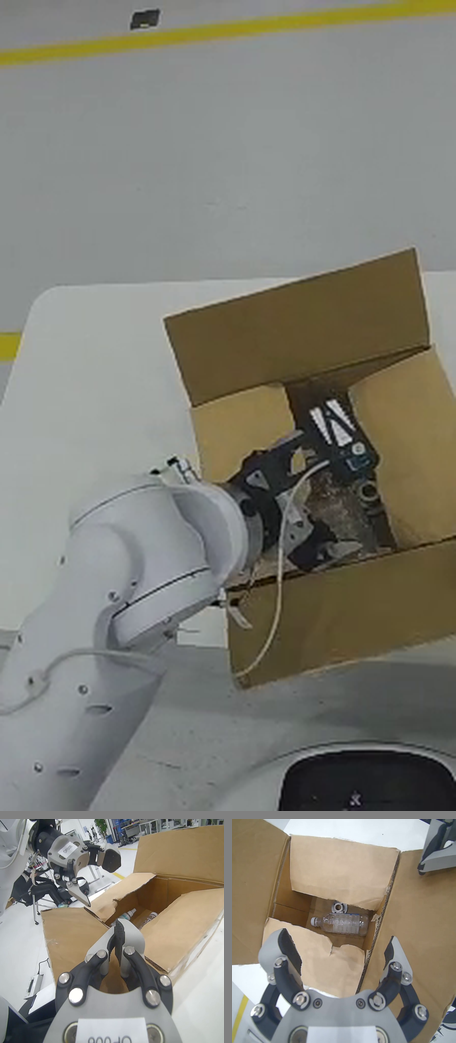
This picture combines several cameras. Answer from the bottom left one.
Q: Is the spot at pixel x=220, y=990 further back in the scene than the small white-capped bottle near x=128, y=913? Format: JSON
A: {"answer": false}
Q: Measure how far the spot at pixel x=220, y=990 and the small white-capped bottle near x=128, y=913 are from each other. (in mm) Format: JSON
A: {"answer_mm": 331}
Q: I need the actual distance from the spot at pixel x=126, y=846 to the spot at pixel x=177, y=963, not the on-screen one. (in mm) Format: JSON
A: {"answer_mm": 5416}
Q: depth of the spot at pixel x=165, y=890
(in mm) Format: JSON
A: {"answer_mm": 310}
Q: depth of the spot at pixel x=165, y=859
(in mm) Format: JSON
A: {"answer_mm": 269}
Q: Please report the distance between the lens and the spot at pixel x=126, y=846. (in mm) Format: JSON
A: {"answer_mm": 4090}
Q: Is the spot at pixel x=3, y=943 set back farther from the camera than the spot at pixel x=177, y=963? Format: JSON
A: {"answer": true}
